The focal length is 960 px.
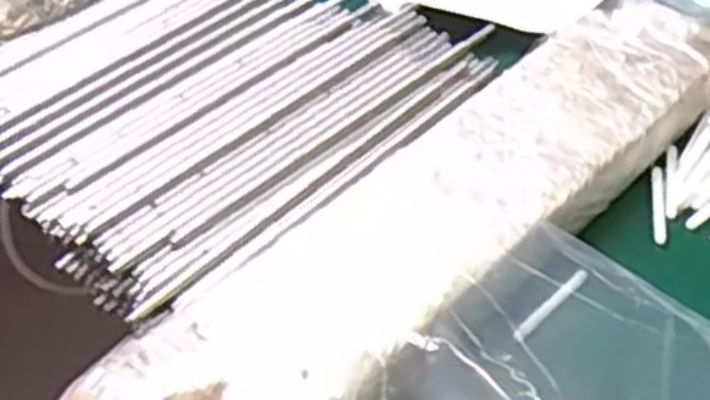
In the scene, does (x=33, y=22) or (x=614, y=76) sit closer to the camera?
(x=614, y=76)

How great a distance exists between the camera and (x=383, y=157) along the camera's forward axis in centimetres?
57.0

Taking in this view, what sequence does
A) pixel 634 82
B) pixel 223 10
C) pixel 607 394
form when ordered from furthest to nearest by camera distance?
pixel 223 10, pixel 634 82, pixel 607 394

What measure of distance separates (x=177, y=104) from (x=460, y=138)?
0.689ft

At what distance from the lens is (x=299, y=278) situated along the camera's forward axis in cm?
51.3

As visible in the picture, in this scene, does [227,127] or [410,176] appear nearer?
[410,176]

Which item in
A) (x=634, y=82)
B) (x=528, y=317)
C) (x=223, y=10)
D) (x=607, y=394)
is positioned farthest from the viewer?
(x=223, y=10)

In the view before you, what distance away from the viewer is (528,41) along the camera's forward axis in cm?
63.1

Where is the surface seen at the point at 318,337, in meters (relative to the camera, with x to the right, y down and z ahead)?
(-0.017, 0.068, 0.484)

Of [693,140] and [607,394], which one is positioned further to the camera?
[693,140]

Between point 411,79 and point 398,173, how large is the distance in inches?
3.45

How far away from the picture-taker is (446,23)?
2.132ft

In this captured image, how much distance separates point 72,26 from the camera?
778 mm

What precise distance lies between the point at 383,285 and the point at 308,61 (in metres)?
0.23

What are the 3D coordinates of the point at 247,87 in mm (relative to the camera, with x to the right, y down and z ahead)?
(-72, -77, 672)

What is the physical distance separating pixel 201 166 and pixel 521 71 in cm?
20.6

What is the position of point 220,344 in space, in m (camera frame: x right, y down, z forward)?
(-0.065, 0.071, 0.491)

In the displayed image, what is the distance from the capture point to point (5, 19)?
77.7 cm

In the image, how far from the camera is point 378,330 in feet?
1.58

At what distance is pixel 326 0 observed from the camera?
0.73 m

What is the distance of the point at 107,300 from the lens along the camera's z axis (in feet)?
1.84

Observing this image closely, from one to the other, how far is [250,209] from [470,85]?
16.0 centimetres

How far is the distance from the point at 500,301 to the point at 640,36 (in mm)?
224
